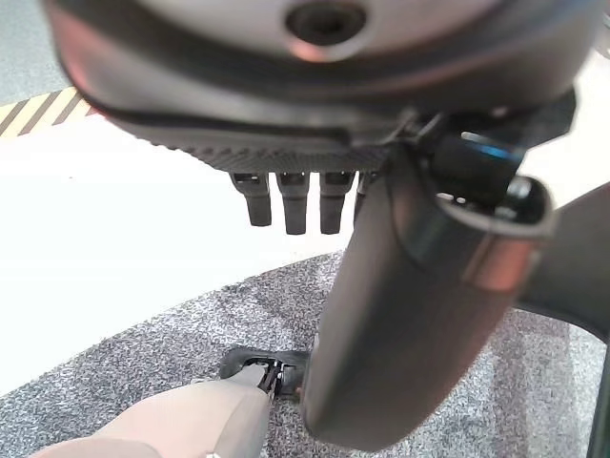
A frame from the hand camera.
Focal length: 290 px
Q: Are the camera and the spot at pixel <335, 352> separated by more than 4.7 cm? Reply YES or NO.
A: YES
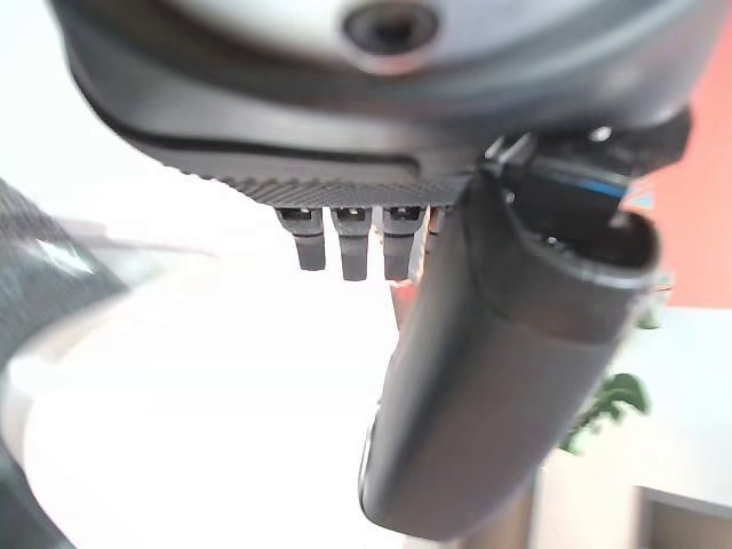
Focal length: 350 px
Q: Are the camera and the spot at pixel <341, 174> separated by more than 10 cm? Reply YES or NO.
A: NO
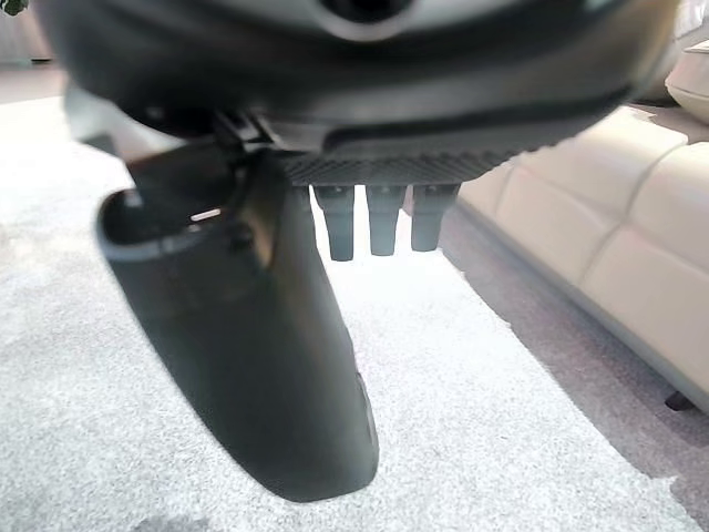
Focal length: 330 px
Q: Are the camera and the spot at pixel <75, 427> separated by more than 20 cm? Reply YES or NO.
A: YES
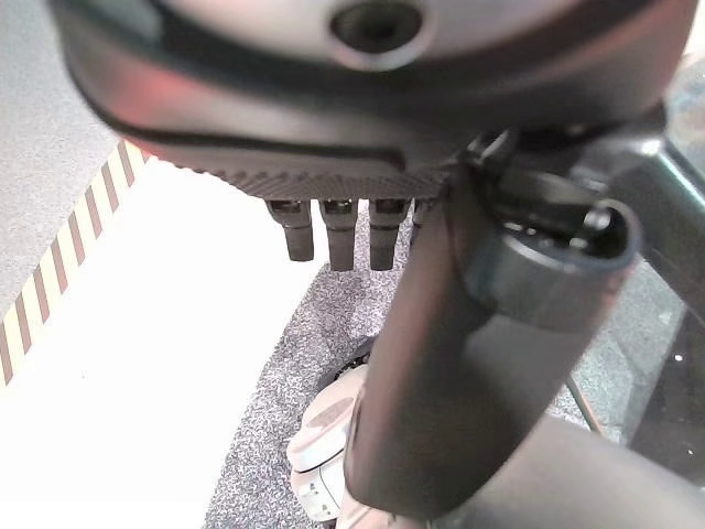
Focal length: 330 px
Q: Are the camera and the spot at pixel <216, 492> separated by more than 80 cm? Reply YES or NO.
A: NO
